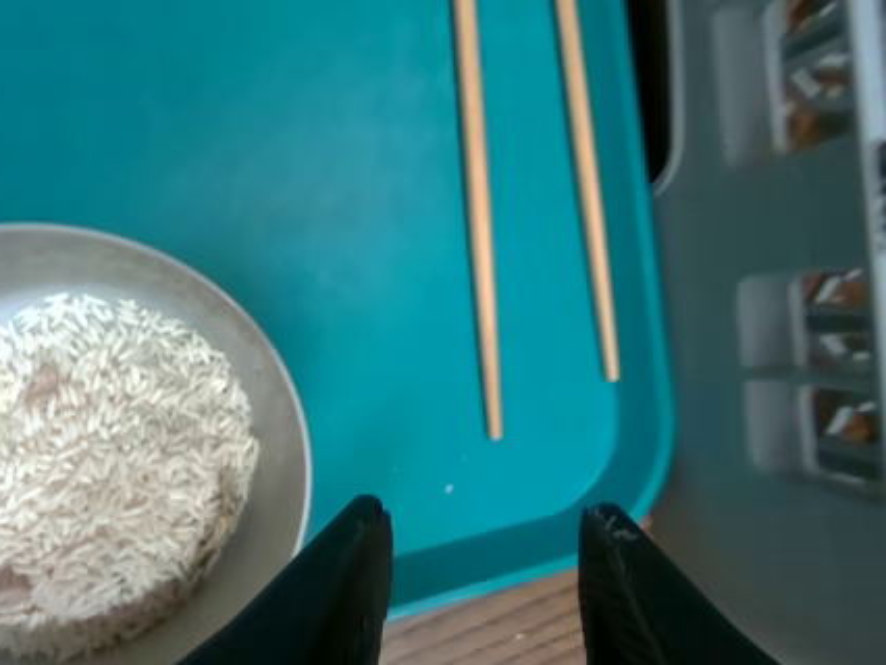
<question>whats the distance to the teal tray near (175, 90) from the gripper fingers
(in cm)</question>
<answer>About 17.1 centimeters from the teal tray near (175, 90).</answer>
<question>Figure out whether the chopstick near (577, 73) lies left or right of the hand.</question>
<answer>Should be right.</answer>
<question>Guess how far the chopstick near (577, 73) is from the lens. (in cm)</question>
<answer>I'd say 24.7 centimeters.</answer>
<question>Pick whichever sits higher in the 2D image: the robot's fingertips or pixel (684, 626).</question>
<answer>The robot's fingertips are higher in the 2D image.</answer>
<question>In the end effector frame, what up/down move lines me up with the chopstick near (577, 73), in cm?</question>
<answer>Shift 3.6 centimeters up to line up.</answer>
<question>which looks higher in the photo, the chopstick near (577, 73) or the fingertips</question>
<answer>The chopstick near (577, 73) is higher in the photo.</answer>
